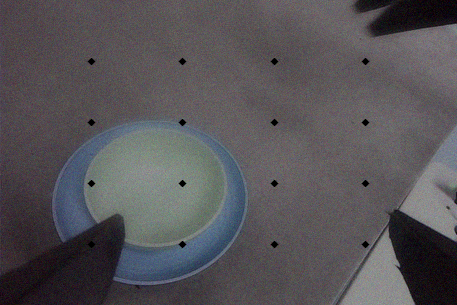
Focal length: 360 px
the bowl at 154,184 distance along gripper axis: 0.267m
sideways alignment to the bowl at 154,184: 0.122m left
